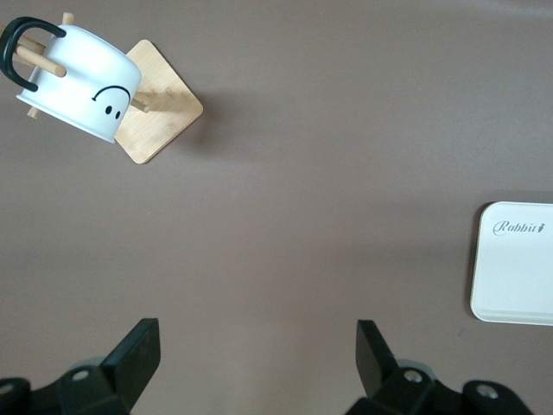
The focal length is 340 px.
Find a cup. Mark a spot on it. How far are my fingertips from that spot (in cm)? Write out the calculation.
Where the fingertips would meet: pixel (258, 337), depth ~ 16.4 cm
Cup: pixel (91, 98), depth ~ 32.3 cm
Forward = object depth - fingertip depth = 32.3 - 16.4 = 15.9 cm
Right of the fingertips ~ -17.2 cm
Down from the fingertips ~ -17.1 cm
Distance = sqrt(forward**2 + right**2 + down**2) = sqrt(15.9**2 + (-17.2)**2 + (-17.1)**2) = 29.0 cm
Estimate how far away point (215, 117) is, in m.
0.596
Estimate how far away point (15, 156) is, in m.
0.623
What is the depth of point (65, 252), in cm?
64.2
